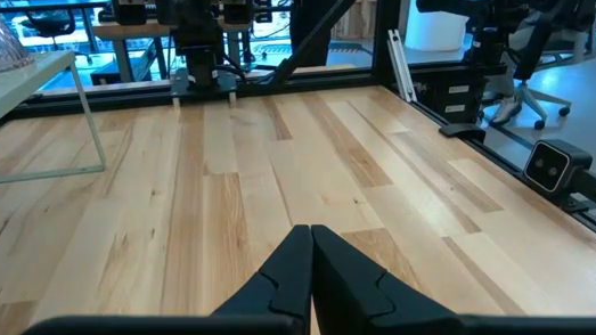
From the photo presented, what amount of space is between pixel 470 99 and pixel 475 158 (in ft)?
1.323

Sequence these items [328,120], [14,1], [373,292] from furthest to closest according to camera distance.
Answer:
1. [14,1]
2. [328,120]
3. [373,292]

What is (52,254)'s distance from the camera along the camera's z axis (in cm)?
34.2

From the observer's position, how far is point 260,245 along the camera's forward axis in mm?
355

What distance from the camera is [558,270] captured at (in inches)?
12.88

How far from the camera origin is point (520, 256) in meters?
0.341

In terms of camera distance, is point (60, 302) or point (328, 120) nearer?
point (60, 302)

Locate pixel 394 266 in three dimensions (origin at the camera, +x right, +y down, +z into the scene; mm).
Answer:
(86, 88, 332)

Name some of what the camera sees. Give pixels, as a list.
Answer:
- desk (128, 31)
- chair (532, 64)

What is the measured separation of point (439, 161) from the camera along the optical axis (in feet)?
1.637

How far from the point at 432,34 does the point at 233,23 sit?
412.3cm

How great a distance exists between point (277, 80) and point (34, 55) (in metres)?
0.433

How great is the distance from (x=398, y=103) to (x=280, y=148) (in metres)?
0.284

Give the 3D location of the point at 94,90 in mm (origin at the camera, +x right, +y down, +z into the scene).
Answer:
(-458, -173, 806)

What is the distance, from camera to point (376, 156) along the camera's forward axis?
0.512 m

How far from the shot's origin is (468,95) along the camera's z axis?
2.777ft

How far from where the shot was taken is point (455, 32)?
4.162m

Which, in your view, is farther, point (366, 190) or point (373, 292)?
point (366, 190)
